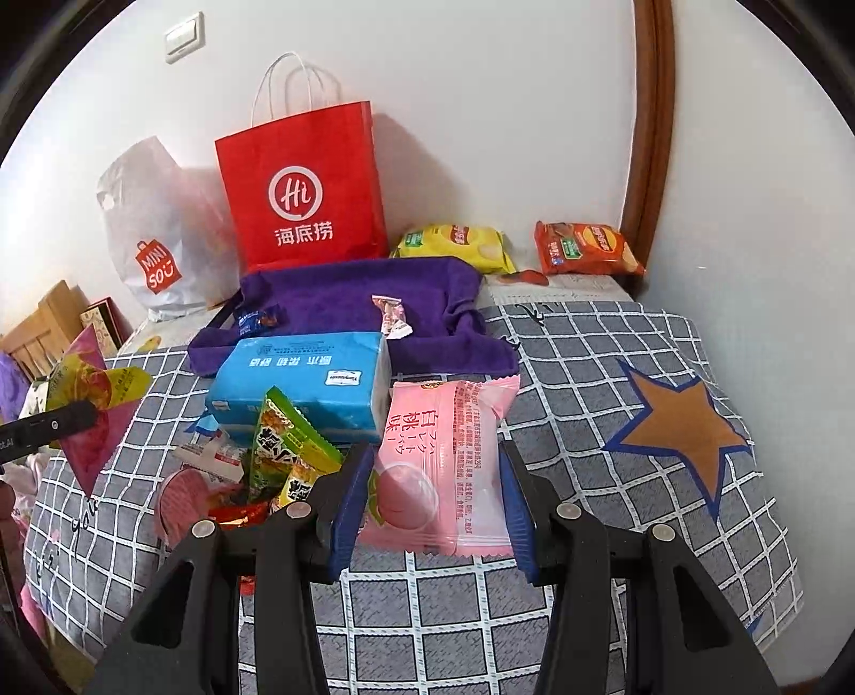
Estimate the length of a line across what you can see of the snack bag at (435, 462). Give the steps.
Actual span: about 4.1 cm
Edges: (376, 460), (498, 466)
Span in the image = sqrt((498 - 376)^2 + (466 - 460)^2) = 122 px
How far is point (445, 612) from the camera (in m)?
0.160
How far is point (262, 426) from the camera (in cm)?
19.8
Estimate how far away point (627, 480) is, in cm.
21.5
